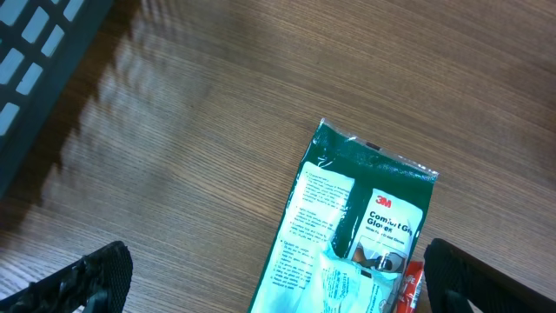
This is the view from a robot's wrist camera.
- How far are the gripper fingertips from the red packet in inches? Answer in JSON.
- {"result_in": 8.0}
